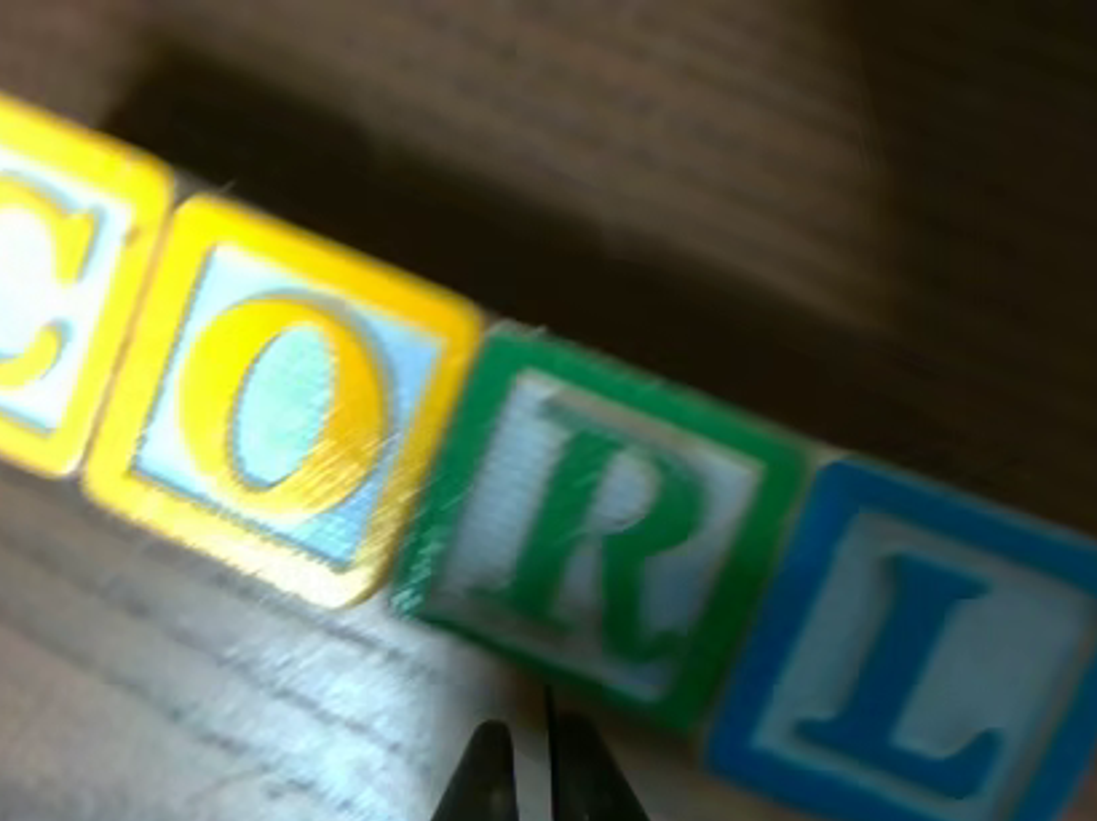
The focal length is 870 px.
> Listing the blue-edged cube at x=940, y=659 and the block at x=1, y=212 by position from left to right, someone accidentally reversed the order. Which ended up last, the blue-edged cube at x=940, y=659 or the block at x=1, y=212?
The block.
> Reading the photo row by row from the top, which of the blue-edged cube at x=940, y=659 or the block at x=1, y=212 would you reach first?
The block.
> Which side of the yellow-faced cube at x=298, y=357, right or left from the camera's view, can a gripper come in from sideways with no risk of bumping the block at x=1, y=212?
Right.
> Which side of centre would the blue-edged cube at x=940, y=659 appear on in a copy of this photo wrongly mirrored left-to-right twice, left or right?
Right.
